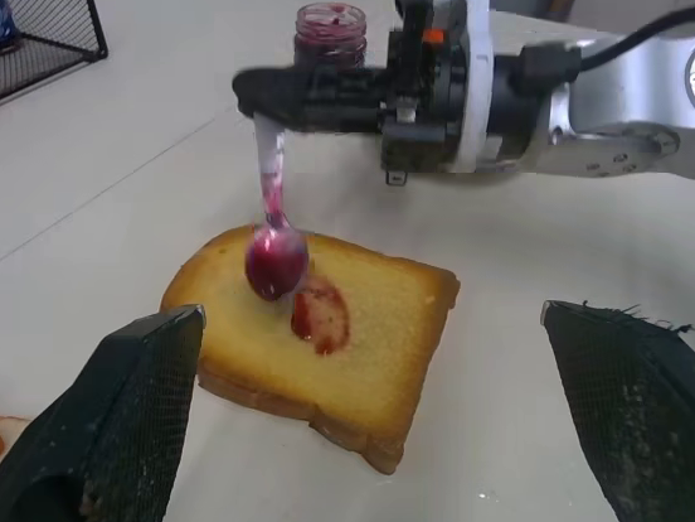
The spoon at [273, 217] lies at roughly 26 cm from the camera.
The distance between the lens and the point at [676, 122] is 21 cm.
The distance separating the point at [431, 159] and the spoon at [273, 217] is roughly 8 cm.
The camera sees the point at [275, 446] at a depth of 21 cm.
